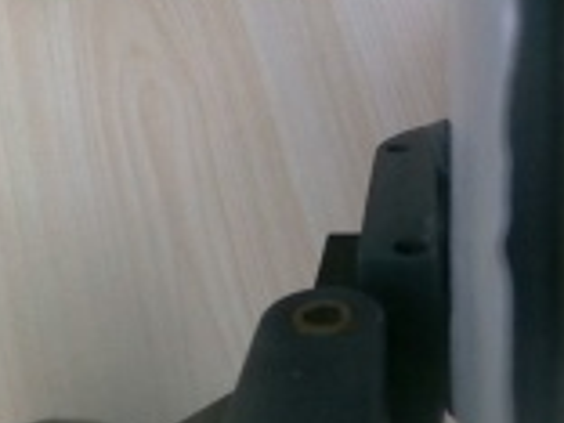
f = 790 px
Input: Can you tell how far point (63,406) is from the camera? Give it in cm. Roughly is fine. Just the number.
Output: 25
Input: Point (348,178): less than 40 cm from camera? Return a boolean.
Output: True
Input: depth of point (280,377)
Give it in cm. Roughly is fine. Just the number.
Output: 7
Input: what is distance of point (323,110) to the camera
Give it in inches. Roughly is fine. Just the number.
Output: 10
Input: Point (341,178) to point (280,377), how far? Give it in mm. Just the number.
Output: 182
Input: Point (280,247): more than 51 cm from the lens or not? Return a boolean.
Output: False
